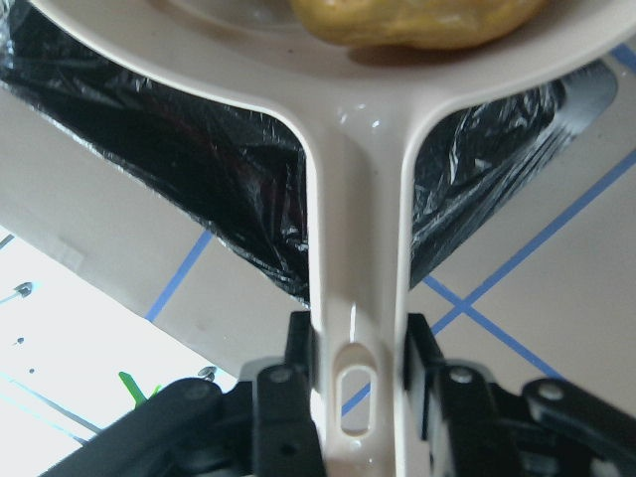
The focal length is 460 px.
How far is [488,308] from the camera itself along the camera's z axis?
43.3 cm

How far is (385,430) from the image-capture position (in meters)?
0.15

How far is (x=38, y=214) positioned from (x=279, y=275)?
27.7 cm

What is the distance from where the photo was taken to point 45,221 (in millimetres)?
462

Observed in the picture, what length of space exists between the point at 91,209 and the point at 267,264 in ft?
0.70

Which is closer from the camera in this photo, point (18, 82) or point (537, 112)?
point (537, 112)

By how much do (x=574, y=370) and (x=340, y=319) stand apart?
0.40 m

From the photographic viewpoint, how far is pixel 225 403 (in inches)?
4.08

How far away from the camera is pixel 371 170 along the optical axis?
135 millimetres

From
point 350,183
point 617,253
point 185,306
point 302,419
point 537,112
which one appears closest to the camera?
point 302,419

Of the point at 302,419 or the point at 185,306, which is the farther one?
the point at 185,306

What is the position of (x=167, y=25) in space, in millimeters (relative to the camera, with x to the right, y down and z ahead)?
(-48, -66, 143)

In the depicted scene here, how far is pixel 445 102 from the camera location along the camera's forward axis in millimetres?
130

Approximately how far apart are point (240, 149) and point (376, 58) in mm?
209

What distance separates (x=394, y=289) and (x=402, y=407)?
0.133 ft

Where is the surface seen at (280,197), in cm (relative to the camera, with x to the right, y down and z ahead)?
(-3.1, -3.0, 34.8)

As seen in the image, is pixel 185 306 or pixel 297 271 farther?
pixel 185 306

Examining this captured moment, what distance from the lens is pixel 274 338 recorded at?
48.3cm

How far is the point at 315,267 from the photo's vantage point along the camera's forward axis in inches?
5.63

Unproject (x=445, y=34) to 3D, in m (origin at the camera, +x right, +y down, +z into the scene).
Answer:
(0.038, -0.062, 0.141)

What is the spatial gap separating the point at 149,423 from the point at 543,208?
378 mm

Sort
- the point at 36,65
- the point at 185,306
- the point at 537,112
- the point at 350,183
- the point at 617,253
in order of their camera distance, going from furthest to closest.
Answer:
1. the point at 185,306
2. the point at 617,253
3. the point at 36,65
4. the point at 537,112
5. the point at 350,183

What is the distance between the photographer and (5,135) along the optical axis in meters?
0.43
